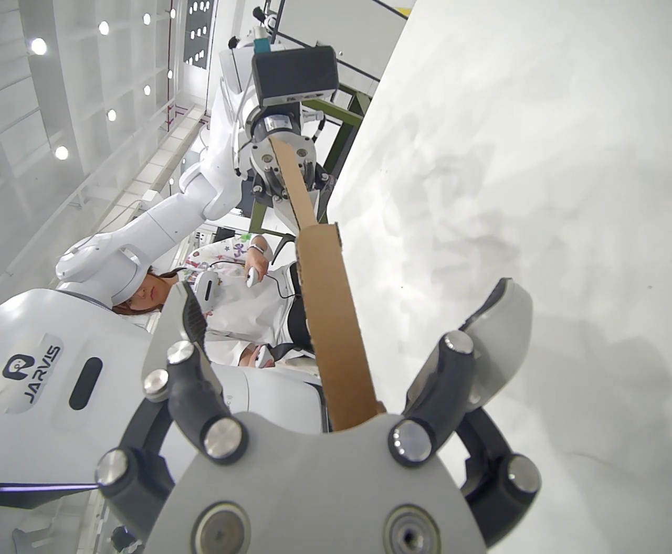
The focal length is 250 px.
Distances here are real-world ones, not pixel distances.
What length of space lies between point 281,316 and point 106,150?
5892mm

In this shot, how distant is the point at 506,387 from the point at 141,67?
725.5 centimetres

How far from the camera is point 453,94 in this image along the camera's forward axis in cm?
30.4

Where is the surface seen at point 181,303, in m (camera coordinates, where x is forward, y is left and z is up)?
(0.100, 0.059, -0.016)

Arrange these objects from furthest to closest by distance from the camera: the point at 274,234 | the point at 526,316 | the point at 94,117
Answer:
the point at 94,117, the point at 274,234, the point at 526,316

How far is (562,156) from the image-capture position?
0.593 ft

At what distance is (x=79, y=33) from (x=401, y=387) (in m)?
6.179

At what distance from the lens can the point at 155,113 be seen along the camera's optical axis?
5.481 metres

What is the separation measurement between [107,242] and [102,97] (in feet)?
19.293

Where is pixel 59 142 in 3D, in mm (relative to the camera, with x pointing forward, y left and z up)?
(3681, 4334, 1937)

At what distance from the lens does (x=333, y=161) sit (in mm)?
1156

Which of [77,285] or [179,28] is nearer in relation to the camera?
[77,285]

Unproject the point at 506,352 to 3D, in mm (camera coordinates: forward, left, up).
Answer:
(73, -55, -27)

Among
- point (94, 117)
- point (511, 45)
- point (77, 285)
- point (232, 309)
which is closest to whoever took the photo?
point (511, 45)

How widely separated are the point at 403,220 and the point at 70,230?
5.915 metres

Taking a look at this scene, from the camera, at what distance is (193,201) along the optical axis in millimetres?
503

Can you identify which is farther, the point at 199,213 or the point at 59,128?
the point at 59,128

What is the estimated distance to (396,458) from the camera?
5.4 cm

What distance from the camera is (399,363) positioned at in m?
0.340

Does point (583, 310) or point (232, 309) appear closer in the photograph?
point (583, 310)

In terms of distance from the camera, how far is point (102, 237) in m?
0.475

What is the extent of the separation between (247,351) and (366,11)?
1720mm

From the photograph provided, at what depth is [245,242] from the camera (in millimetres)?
1068
